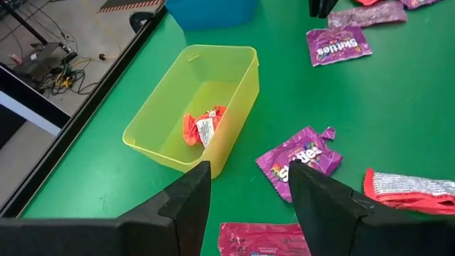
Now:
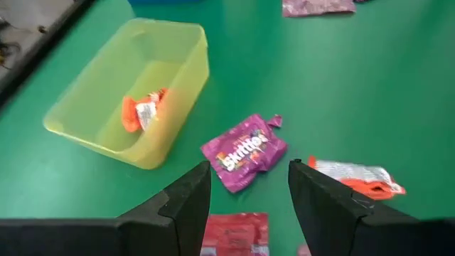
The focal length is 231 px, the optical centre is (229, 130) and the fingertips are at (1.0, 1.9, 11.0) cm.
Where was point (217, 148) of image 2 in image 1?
[271, 160]
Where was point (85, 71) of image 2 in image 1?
[153, 93]
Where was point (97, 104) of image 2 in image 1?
[162, 121]
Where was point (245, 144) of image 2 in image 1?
[299, 156]
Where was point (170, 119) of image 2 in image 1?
[227, 133]
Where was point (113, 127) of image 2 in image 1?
[175, 141]
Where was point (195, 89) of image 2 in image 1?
[248, 106]
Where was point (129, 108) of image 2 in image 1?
[189, 124]
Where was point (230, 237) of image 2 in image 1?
[290, 246]
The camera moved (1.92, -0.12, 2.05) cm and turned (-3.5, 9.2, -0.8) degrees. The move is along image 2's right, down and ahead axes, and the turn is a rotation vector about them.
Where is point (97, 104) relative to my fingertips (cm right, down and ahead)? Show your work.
Same point in image 1: (162, 121)
Lens distortion: small
Without the rotation = (162, 121) rotated by (3.5, -9.2, 0.8) degrees = (119, 104)
Parallax in x = 119 - 97 = 22 px
Pixels from centre = 119 - 229 = -110 px
Depth = (focal length * move right - pixels from centre * move ahead) / parallax = (231 * 1.92 - (-110) * 2.05) / 22 = (443.52 - (-225.5)) / 22 = 669.02 / 22 = 30.4 cm
Right of the camera = (x - centre x) * depth / focal length = (97 - 229) * 30.4 / 231 = -17.4 cm
Down from the camera = (y - centre y) * depth / focal length = (104 - 130) * 30.4 / 231 = -3.4 cm
From the fingertips = (right, down, depth) - fingertips = (-17.4, -3.4, 30.4) - (1.0, 1.9, 11.0) = (-18.4, -5.3, 19.4) cm
Is that point where the fingertips would close? no
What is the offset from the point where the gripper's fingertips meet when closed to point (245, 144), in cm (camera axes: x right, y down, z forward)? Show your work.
Same point in image 1: (299, 156)
Lens distortion: small
Without the rotation = (299, 156) rotated by (3.5, -9.2, 0.8) degrees = (260, 142)
Parallax in x = 260 - 245 = 15 px
Pixels from centre = 260 - 229 = 31 px
Depth = (focal length * move right - pixels from centre * move ahead) / parallax = (231 * 1.92 - 31 * 2.05) / 15 = (443.52 - 63.55) / 15 = 379.97 / 15 = 25.3 cm
Right of the camera = (x - centre x) * depth / focal length = (245 - 229) * 25.3 / 231 = 1.8 cm
Down from the camera = (y - centre y) * depth / focal length = (144 - 130) * 25.3 / 231 = 1.5 cm
From the fingertips = (right, down, depth) - fingertips = (1.8, 1.5, 25.3) - (1.0, 1.9, 11.0) = (0.8, -0.4, 14.3) cm
Is that point where the fingertips would close? no
